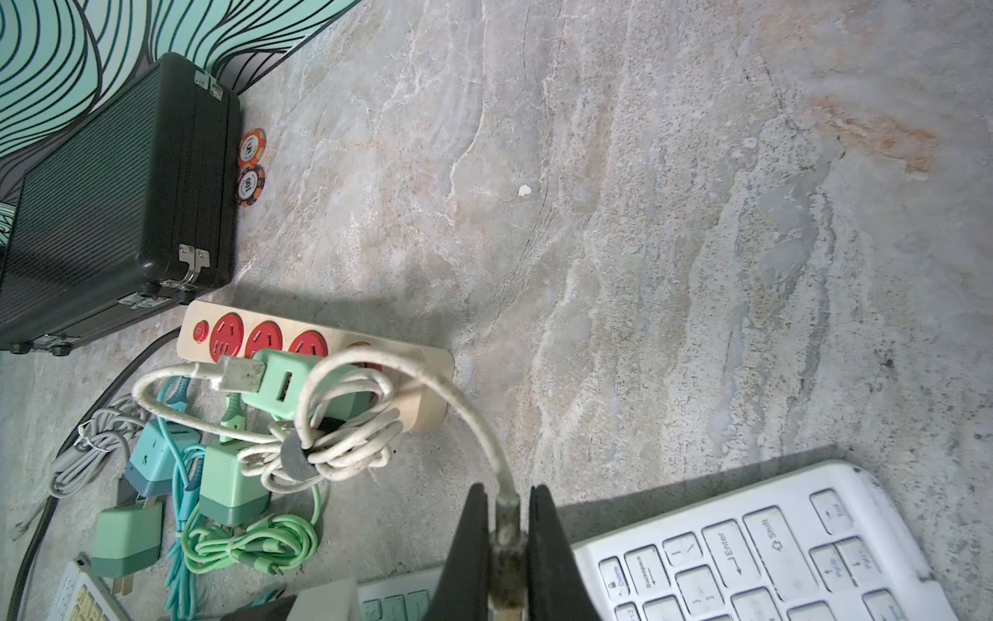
**Question:** To get the green charger near (279, 387) out of the picture by the shortest sideways route, do I slide it right or left?
**Answer:** Left

**Question:** Is there more horizontal room between the black case near (107, 215) and the left edge of the photo than between it and the right edge?
**Answer:** No

**Question:** Suppose someone pokes the white keyboard near (751, 548) so it slides left in the picture; does it go away from the centre or toward the centre of the frame?
**Answer:** Toward the centre

**Question:** Which side of the white keyboard near (751, 548) do I nudge, left or right, so it ends up farther from the middle of the image?
**Answer:** Left

